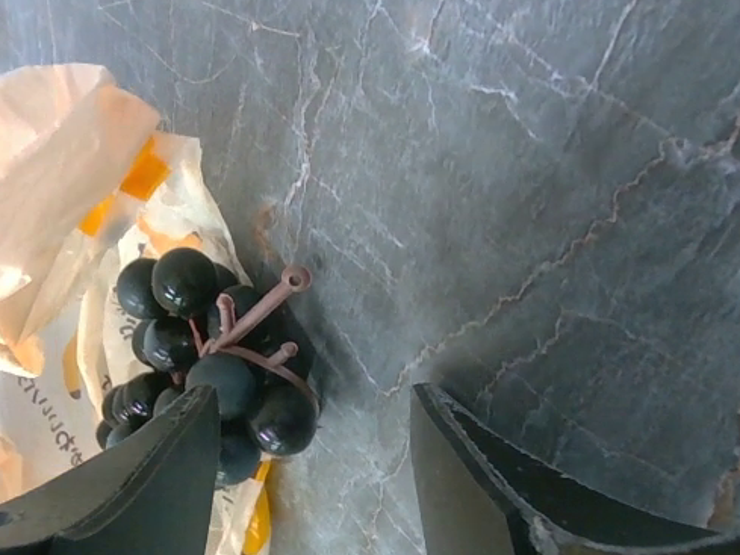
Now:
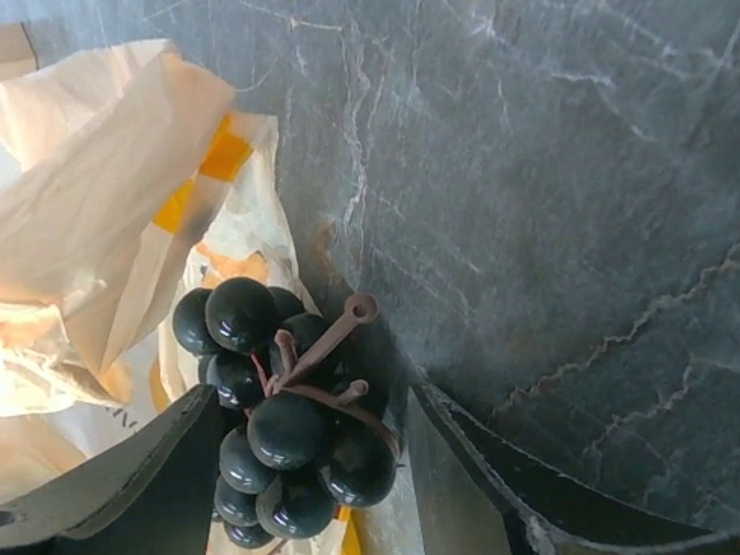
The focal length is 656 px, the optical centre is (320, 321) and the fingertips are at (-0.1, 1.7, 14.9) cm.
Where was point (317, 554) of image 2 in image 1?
[229, 509]
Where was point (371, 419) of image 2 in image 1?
[298, 380]
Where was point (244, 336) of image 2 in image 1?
[186, 300]
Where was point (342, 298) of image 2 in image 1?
[276, 271]
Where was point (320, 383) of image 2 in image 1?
[252, 346]
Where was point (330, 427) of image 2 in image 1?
[260, 385]
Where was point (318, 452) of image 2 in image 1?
[249, 406]
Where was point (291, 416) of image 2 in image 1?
[226, 374]
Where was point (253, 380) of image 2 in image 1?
[189, 344]
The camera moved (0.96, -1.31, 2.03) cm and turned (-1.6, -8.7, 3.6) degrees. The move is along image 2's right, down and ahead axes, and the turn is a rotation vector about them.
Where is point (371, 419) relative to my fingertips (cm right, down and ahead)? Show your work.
Same point in image 1: (298, 380)
Lens distortion: small
Without the rotation = (298, 380) rotated by (1.6, 8.7, -3.6) degrees = (401, 360)
Shift in y = 360 - 419 = -59 px
Pixels from centre = 360 - 321 = 39 px
Depth = (focal length × move down - pixels from centre × move ahead) / shift = (656 × (-1.31) - 39 × 2.03) / (-59) = (-859.36 - 79.17) / (-59) = -938.53 / (-59) = 15.9 cm
Right of the camera = (x - centre x) × depth / focal length = (371 - 320) × 15.9 / 656 = 1.2 cm
Down from the camera = (y - centre y) × depth / focal length = (419 - 321) × 15.9 / 656 = 2.4 cm
From the fingertips = (right, down, depth) - fingertips = (1.2, 2.4, 15.9) - (-0.1, 1.7, 14.9) = (1.3, 0.7, 1.0) cm
Between the fingers? maybe
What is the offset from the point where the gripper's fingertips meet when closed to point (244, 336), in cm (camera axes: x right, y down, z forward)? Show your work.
Same point in image 1: (186, 300)
Lens distortion: small
Without the rotation = (186, 300) rotated by (1.6, 8.7, -3.6) degrees = (286, 287)
Shift in y = 287 - 336 = -49 px
Pixels from centre = 287 - 321 = -34 px
Depth = (focal length × move down - pixels from centre × move ahead) / shift = (656 × (-1.31) - (-34) × 2.03) / (-49) = (-859.36 - (-69.02)) / (-49) = -790.34 / (-49) = 16.1 cm
Right of the camera = (x - centre x) × depth / focal length = (244 - 320) × 16.1 / 656 = -1.9 cm
Down from the camera = (y - centre y) × depth / focal length = (336 - 321) × 16.1 / 656 = 0.4 cm
From the fingertips = (right, down, depth) - fingertips = (-1.9, 0.4, 16.1) - (-0.1, 1.7, 14.9) = (-1.8, -1.3, 1.2) cm
Between the fingers? no
